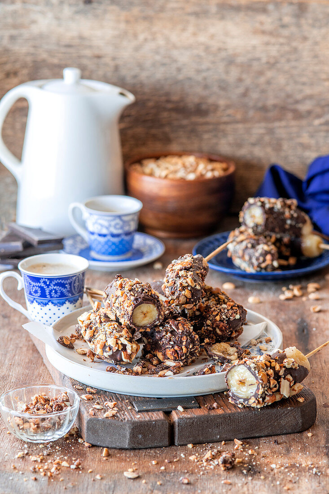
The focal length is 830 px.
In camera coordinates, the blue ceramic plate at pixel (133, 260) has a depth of 98.7 centimetres.
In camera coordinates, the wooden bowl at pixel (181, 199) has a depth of 105.8 centimetres.
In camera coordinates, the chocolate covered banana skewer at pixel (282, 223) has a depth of 96.6 centimetres.
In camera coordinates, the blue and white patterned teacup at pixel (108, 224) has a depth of 97.7 centimetres.
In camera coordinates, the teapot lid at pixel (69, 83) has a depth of 104.2 centimetres.
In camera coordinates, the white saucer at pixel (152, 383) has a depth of 70.0 centimetres.
